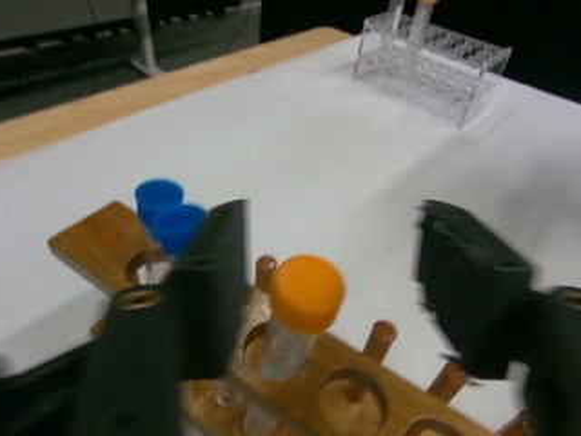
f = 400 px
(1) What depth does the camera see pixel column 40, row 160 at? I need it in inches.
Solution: It's 13.3 inches away.
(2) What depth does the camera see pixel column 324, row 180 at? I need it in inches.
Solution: It's 13.9 inches away.
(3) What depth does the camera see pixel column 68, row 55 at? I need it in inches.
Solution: It's 73.3 inches away.
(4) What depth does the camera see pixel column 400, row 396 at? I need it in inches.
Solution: It's 5.1 inches away.
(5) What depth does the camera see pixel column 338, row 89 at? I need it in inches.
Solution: It's 19.3 inches away.
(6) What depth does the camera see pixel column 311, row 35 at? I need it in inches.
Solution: It's 26.7 inches away.
